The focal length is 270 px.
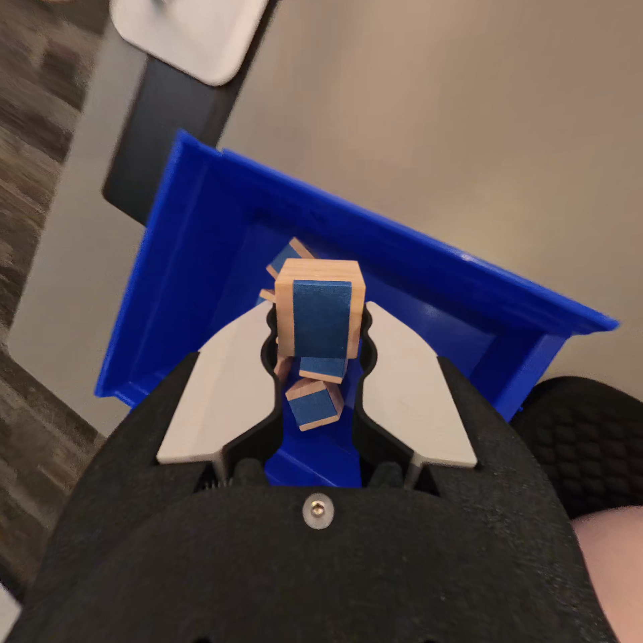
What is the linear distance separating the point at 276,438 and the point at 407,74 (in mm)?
307

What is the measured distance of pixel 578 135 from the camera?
212 mm

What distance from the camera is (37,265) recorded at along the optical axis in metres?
0.356

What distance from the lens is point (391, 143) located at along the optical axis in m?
0.244

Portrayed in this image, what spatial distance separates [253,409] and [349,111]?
0.283 metres

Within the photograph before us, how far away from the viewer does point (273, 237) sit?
277 mm

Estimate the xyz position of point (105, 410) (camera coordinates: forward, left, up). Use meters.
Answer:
(0.352, 0.281, -0.116)

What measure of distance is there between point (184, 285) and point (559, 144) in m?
0.333

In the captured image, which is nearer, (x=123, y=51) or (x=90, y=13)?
(x=123, y=51)

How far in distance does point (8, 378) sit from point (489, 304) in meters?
2.265

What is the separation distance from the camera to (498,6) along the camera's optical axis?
0.705ft

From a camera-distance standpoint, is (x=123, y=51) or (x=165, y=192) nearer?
(x=165, y=192)

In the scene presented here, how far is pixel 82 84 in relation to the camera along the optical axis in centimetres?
117.1

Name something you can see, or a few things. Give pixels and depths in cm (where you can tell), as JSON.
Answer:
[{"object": "blue bin", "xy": [435, 271]}, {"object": "grey table", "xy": [452, 122], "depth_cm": 23.1}]

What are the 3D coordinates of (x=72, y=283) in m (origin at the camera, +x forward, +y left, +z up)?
(0.345, 0.318, 0.049)

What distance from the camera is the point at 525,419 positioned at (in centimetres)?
22.9

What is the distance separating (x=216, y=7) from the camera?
0.863 feet

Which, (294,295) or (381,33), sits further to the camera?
(381,33)
